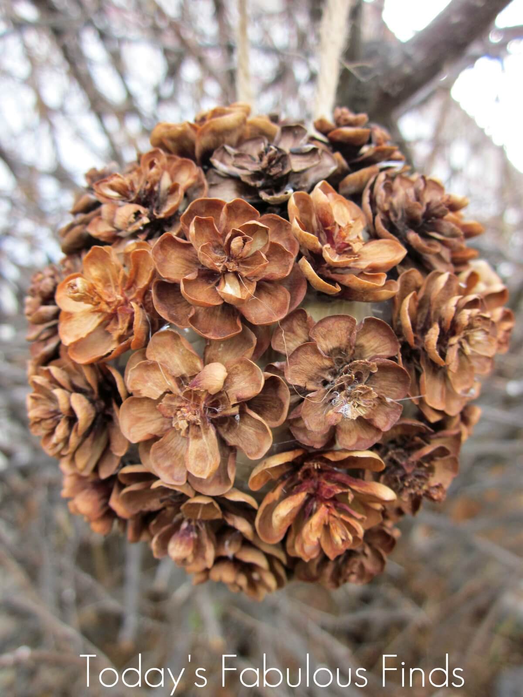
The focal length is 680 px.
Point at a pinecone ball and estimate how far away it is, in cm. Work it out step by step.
Location: (262, 346)
Edge pixels: (154, 556), (381, 130)
Size in the image = sqrt((381 - 154)**2 + (556 - 130)**2) = 483 px
Real size ~ 8.4 cm
Depth = focal length * real size / size in the image = 680 * 8.4 / 483 = 11.8 cm
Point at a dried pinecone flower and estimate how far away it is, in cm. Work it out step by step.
Location: (198, 412)
Edge pixels: (127, 385), (272, 438)
Size in the image = sqrt((272 - 127)**2 + (438 - 385)**2) = 154 px
Real size ~ 2.5 cm
Depth = focal length * real size / size in the image = 680 * 2.5 / 154 = 11.0 cm
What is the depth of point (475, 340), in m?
0.121
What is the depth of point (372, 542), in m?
0.132
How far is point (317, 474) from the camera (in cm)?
11.6
